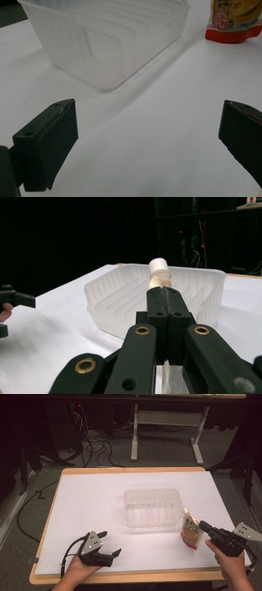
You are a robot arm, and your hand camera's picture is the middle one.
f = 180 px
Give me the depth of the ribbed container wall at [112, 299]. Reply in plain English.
Relative to the camera, the ribbed container wall at [112, 299] sits at a depth of 349 millimetres.
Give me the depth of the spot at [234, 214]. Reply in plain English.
Relative to the camera, the spot at [234, 214] sits at a depth of 969 millimetres.
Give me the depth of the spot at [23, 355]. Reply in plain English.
Relative to the camera, the spot at [23, 355] sits at a depth of 351 millimetres.
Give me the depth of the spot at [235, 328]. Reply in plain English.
Relative to the camera, the spot at [235, 328] sits at a depth of 286 millimetres.
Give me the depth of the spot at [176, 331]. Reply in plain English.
Relative to the camera, the spot at [176, 331] sits at a depth of 77 millimetres.
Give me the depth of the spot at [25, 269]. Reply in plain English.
Relative to the camera, the spot at [25, 269] sits at a depth of 1078 millimetres.
